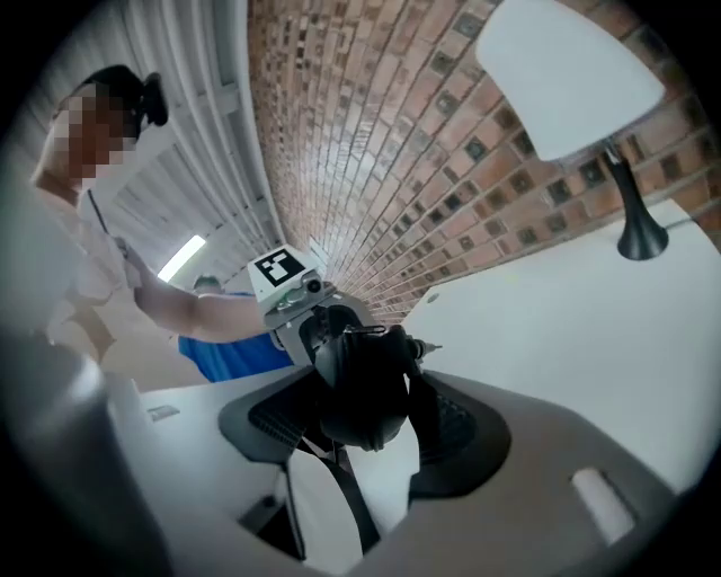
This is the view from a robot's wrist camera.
| closest between the case located at (361,389) and the spot at (414,294) | case located at (361,389) |
| Euclidean distance the spot at (233,196) to the case located at (361,389) (inches) | 89.0 |
| camera range to the spot at (473,374) (inches) | 9.3 |
| true distance the spot at (414,294) to the spot at (473,374) (inches) | 27.4 |
| distant one of the spot at (452,256), the spot at (233,196) | spot at (233,196) |
| foreground pick, the spot at (242,195) vs the spot at (282,166) | spot at (282,166) |
| line length the spot at (452,256) to the spot at (242,195) (inches) | 89.5 |
| spatial distance the spot at (282,166) to the spot at (492,326) (inches) | 59.7 |
